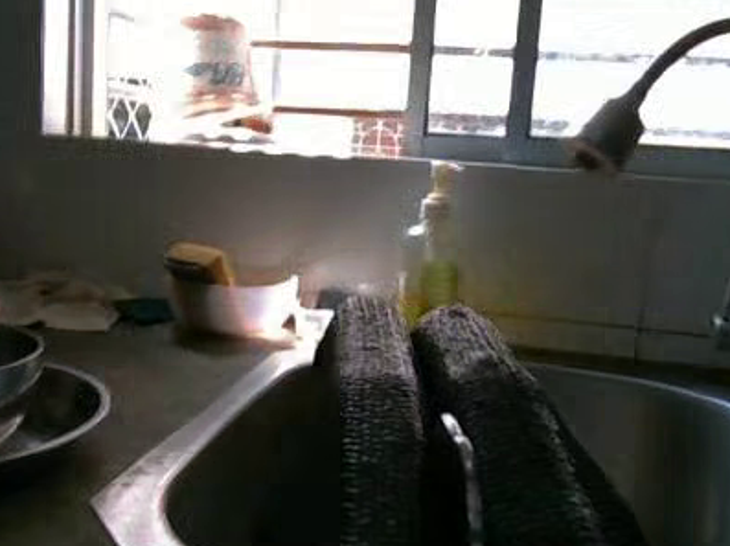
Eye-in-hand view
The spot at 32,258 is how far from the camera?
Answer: It's roughly 873 mm from the lens.
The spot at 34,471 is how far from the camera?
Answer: It's roughly 399 mm from the lens.
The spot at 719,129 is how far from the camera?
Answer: It's roughly 788 mm from the lens.
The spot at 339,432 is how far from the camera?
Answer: It's roughly 67 mm from the lens.
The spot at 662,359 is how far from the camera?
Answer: It's roughly 748 mm from the lens.
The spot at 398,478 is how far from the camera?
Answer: It's roughly 63 mm from the lens.
